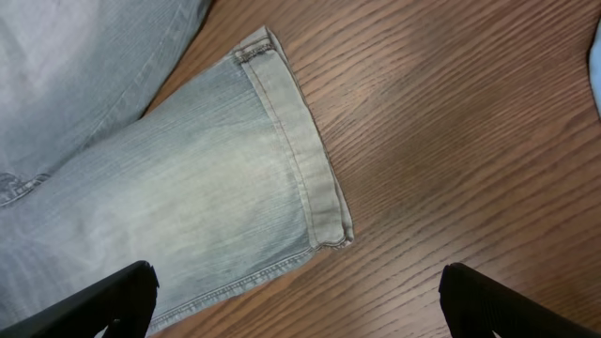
Query: What direction, left or right, puts the gripper in line with the denim located at column 194, row 191?
Result: For the denim located at column 194, row 191, it's left.
Query: What forward advance puts the fingertips level with the denim located at column 194, row 191, in centimetres? A rough figure will do.
Result: 19 centimetres forward.
